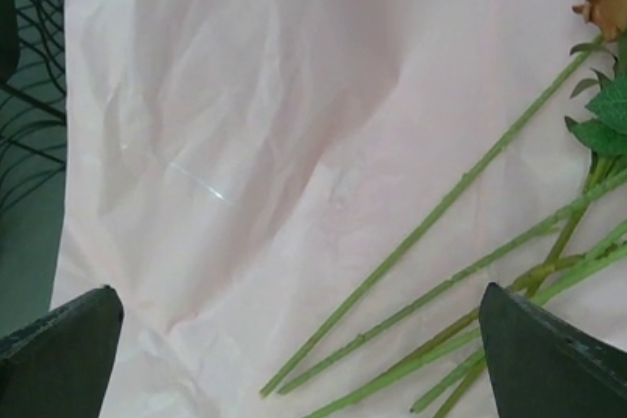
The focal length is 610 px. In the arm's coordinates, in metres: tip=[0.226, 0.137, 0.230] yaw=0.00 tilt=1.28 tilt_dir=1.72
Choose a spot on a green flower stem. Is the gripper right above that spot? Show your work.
Green flower stem: at (510, 134)
Where the gripper would land: (477, 385)
Gap right in the image ≈ 0.034 m
Gap up in the image ≈ 0.143 m
Image right, in the arm's axes = (cos(yaw), sin(yaw)) = (cos(0.00), sin(0.00)) = (1.000, 0.000)
Image up, in the arm's axes = (-sin(yaw), cos(yaw)) = (0.000, 1.000)
Move = gap right × image right + gap up × image up = 0.034 × (1.000, 0.000) + 0.143 × (0.000, 1.000) = (0.034, 0.143) m
Target = tip + move = (0.226, 0.137) + (0.034, 0.143) = (0.260, 0.280) m
Length of the move = √(0.034² + 0.143²) = 0.147 m
Lined up (within 0.02 m)? 0.147 ≥ 0.02, so no
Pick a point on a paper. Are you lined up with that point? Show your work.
Paper: at (312, 24)
Where the gripper would land: (477, 385)
Gap right in the image ≈ -0.067 m
Gap up in the image ≈ 0.214 m
Image right, in the arm's axes = (cos(yaw), sin(yaw)) = (cos(0.00), sin(0.00)) = (1.000, 0.000)
Image up, in the arm's axes = (-sin(yaw), cos(yaw)) = (0.000, 1.000)
Move = gap right × image right + gap up × image up = -0.067 × (1.000, 0.000) + 0.214 × (0.000, 1.000) = (-0.067, 0.214) m
Target = tip + move = (0.226, 0.137) + (-0.067, 0.214) = (0.159, 0.351) m
Length of the move = √((-0.067)² + 0.214²) = 0.224 m
Lined up (within 0.02 m)? 0.224 ≥ 0.02, so no
